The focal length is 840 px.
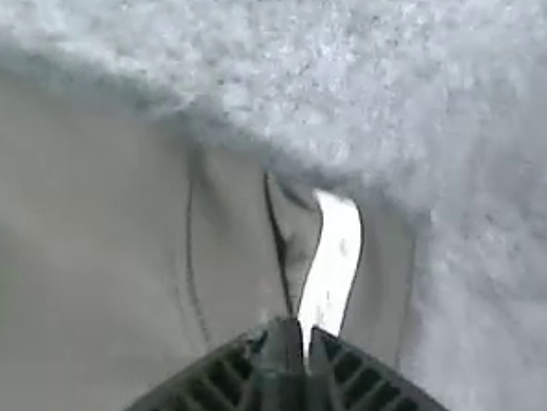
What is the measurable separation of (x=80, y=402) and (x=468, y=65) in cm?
12.3

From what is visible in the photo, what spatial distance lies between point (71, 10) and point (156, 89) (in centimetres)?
2.6

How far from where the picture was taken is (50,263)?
0.20 meters

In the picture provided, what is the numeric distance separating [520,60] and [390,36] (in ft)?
0.11

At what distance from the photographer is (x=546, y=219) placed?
0.21m

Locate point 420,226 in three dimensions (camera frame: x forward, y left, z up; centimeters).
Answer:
(20.8, -3.7, -0.5)

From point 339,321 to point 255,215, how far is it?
34 millimetres

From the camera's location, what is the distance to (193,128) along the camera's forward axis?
0.661 feet

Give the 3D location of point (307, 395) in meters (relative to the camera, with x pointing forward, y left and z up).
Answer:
(0.120, -0.005, -0.027)

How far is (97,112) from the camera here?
20.0 cm

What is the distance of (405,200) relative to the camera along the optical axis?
0.21 meters

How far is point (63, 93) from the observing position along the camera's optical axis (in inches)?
7.82

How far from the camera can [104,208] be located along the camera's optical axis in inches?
7.99

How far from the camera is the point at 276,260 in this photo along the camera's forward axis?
20.6 centimetres
